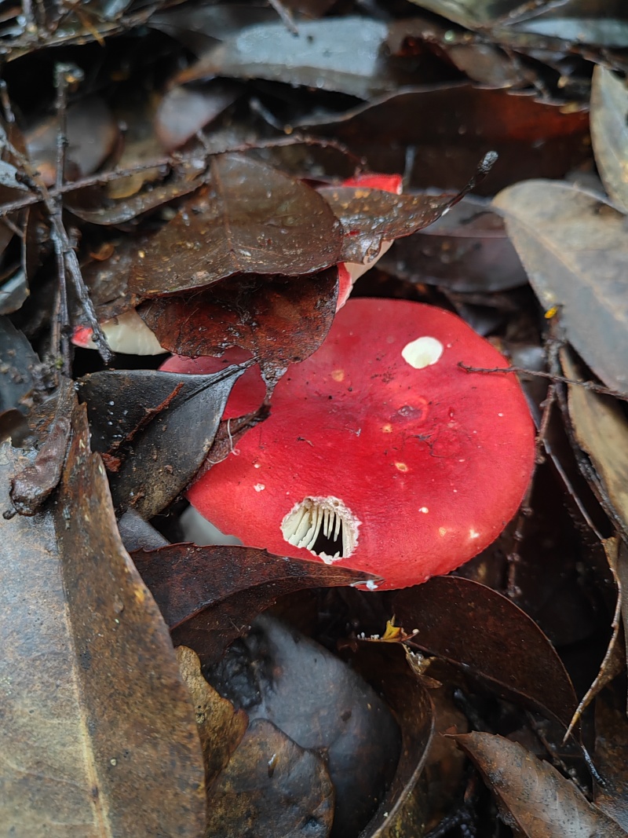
Operator: How far should the jaws open to grab the wet leaf at pixel (461, 134)?
Robot: 1.2 inches
Operator: How far should the jaws open to grab the red mushroom at pixel (377, 448)?
(a) 3.0 inches (b) 1.6 inches (c) 0.5 inches (d) 0.9 inches
Robot: a
Operator: How far should the jaws open to grab the decaying leaf at pixel (225, 589)?
(a) 0.4 inches (b) 0.2 inches (c) 1.6 inches (d) 0.8 inches
Robot: d
